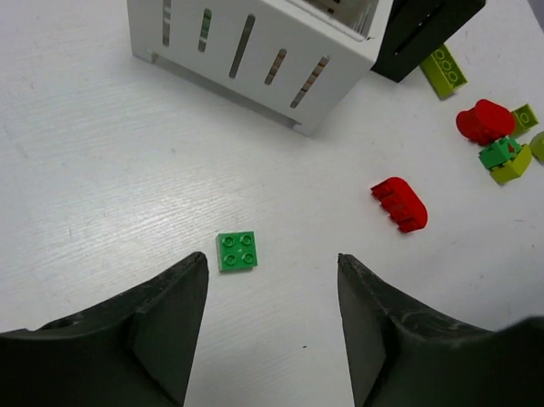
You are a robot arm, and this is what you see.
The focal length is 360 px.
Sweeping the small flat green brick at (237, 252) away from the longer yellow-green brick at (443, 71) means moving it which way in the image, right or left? left
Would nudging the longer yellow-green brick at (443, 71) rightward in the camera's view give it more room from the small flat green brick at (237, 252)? yes
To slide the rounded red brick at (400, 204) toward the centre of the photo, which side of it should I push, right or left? right
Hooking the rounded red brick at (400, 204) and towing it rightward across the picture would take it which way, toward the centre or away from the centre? away from the centre
